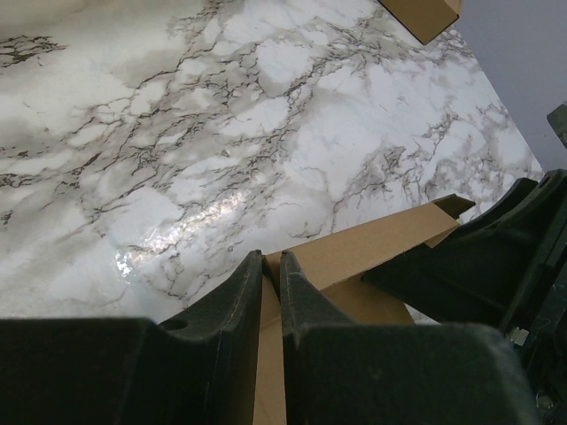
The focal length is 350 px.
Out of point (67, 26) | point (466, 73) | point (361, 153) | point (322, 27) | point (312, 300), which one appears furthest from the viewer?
point (466, 73)

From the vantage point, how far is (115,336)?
0.033 meters

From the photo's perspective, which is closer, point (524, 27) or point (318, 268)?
point (318, 268)

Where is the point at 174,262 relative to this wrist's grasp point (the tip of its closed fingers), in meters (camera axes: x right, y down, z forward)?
(-0.061, 0.009, 0.060)

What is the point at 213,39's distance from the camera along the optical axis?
10.93 inches

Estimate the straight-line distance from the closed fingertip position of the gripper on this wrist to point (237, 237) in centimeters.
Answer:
9.1

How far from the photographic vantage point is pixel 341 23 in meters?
0.378

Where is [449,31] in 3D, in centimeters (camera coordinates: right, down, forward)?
(24.9, -28.1, 52.1)

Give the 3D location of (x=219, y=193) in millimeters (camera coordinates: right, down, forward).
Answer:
(-46, -16, 239)

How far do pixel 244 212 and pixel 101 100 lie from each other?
0.115 meters

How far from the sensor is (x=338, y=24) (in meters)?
0.375

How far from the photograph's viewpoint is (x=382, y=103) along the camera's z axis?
371mm

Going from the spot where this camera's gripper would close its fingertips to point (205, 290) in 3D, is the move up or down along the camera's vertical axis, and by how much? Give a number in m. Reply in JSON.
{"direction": "down", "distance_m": 0.027}

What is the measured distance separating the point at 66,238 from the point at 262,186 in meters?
0.130

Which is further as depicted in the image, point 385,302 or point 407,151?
point 407,151

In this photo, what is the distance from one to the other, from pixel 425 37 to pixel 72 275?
1.581 ft

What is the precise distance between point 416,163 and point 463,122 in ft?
0.467

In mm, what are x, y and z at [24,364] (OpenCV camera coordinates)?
(-24, 14, 32)

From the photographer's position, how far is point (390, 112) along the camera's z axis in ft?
1.226

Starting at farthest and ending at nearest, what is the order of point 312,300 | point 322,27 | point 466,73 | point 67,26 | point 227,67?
1. point 466,73
2. point 322,27
3. point 227,67
4. point 67,26
5. point 312,300

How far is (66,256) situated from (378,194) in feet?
0.821

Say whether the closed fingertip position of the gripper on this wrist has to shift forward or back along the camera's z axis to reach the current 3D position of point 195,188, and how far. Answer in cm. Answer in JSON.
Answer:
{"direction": "forward", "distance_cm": 8.2}

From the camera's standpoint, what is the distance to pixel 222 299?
0.303 feet

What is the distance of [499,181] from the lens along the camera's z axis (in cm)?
45.4

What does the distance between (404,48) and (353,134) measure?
189 mm

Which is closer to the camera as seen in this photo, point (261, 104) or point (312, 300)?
point (312, 300)

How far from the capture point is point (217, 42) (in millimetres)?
279
